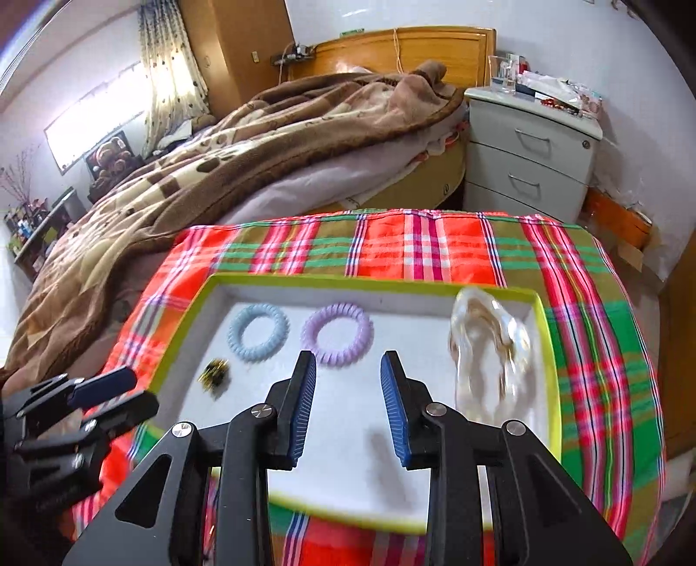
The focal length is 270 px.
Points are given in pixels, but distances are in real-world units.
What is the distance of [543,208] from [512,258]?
0.59m

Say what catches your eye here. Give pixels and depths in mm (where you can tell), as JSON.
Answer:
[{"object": "purple spiral band", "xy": [337, 333]}, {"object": "small gold-and-black ornament", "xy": [213, 373], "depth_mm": 183}, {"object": "blue spiral band", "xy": [258, 333]}]

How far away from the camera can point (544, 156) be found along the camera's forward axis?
49.4cm

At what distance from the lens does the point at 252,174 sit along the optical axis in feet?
1.50

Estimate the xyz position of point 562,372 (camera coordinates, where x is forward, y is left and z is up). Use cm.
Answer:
(14.5, -16.2, -6.0)

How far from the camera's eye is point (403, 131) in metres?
0.49

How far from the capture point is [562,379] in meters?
0.14

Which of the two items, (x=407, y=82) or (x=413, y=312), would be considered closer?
(x=413, y=312)

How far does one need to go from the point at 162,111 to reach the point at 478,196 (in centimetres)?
245.6

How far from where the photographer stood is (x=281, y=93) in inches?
39.91

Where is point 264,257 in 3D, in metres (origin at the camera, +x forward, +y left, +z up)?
(0.277, 0.088, 0.037)

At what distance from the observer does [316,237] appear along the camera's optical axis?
0.28m

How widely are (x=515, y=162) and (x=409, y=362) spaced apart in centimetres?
71.3

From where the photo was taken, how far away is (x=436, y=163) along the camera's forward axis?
0.66 metres

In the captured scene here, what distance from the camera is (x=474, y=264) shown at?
220mm

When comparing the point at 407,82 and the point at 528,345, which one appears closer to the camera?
the point at 528,345

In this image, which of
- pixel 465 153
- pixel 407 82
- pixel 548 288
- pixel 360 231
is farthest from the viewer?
pixel 465 153

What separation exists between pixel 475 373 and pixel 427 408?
0.348 ft
